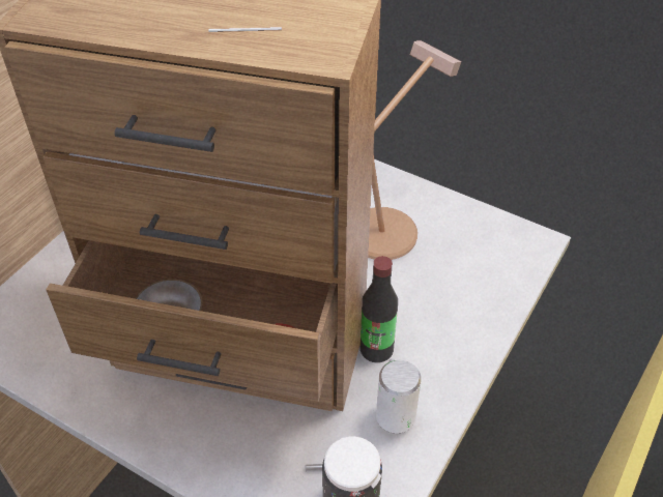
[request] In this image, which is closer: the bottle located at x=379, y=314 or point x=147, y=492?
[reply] The bottle located at x=379, y=314
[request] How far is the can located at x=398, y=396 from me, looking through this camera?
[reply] Roughly 1.26 m
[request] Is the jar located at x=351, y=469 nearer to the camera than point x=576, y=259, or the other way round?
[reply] The jar located at x=351, y=469
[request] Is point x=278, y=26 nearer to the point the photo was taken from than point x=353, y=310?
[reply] Yep
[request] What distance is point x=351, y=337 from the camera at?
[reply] Roughly 1.31 m
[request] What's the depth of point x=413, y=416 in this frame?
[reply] Roughly 1.33 m
